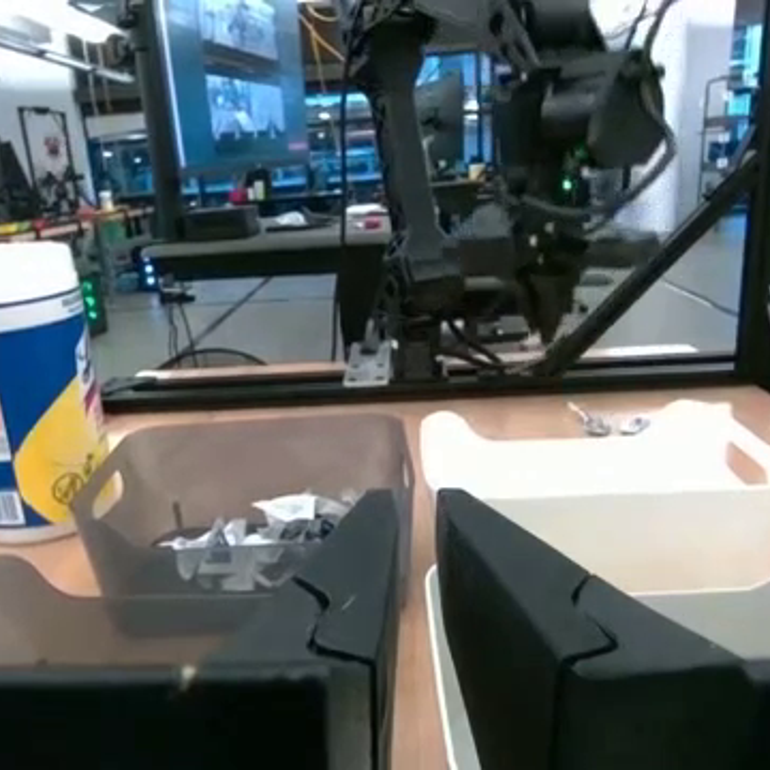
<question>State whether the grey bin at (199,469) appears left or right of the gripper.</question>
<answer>Left</answer>
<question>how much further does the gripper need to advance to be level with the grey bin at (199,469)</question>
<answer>34.3 centimetres</answer>
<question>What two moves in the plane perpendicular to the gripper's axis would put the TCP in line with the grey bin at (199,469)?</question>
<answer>Left: 11.4 centimetres and down: 16.2 centimetres</answer>
